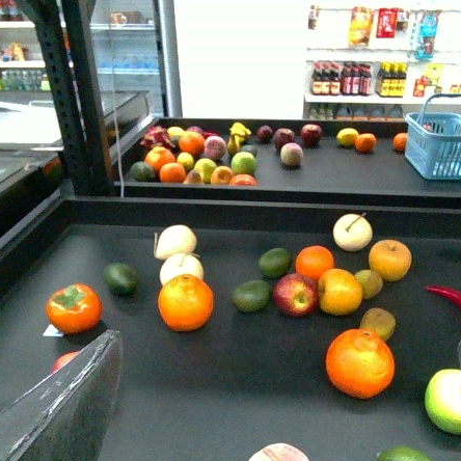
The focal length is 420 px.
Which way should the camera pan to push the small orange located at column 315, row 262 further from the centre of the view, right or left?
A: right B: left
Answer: B: left
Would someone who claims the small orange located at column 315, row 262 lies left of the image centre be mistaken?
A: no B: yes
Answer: B: yes
